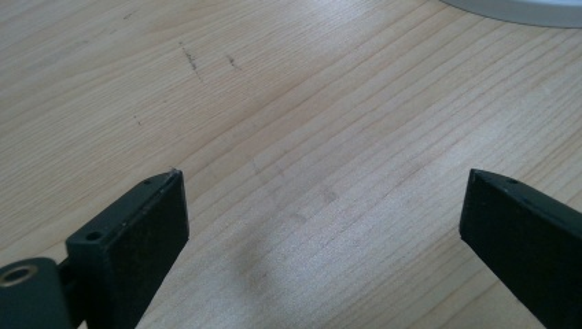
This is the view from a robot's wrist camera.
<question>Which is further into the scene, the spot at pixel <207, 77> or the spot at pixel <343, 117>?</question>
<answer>The spot at pixel <207, 77></answer>
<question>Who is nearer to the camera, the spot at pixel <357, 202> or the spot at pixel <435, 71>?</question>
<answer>The spot at pixel <357, 202></answer>
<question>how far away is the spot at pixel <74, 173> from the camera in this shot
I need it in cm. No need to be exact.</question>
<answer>16 cm</answer>
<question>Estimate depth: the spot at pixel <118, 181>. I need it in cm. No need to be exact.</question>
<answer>16 cm</answer>
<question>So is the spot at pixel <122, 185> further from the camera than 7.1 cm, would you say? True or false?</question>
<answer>True</answer>
